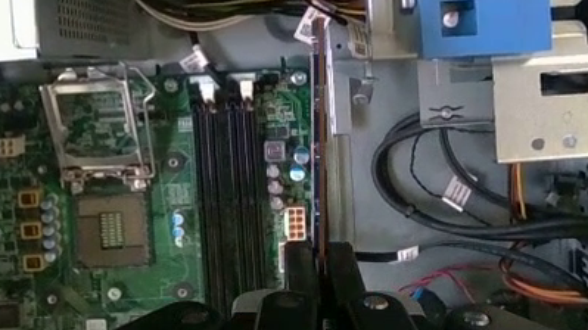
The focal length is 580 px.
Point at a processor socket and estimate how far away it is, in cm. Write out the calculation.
Position in the image: (111, 221)
Edge pixels: (112, 193), (112, 267)
Span in pixels = 267 - 193 = 74 px
True span ≈ 4.2 cm
Depth = focal length * true span / span in pixels = 580 * 4.2 / 74 = 32.9 cm
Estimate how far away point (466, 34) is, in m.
0.174
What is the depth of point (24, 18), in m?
0.185
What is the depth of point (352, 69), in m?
0.326
